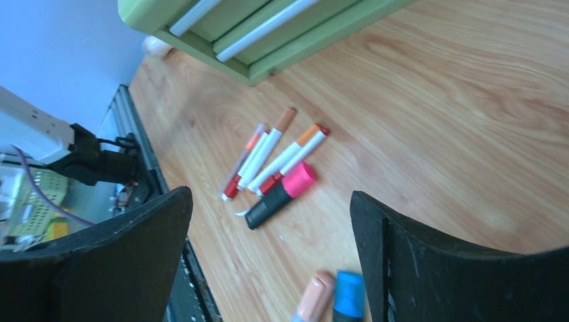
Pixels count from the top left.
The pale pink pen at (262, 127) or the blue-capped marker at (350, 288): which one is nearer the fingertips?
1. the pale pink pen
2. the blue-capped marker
2. the blue-capped marker
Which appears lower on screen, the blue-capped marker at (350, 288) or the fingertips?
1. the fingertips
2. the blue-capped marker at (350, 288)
2. the blue-capped marker at (350, 288)
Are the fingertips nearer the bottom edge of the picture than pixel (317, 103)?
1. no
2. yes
2. yes
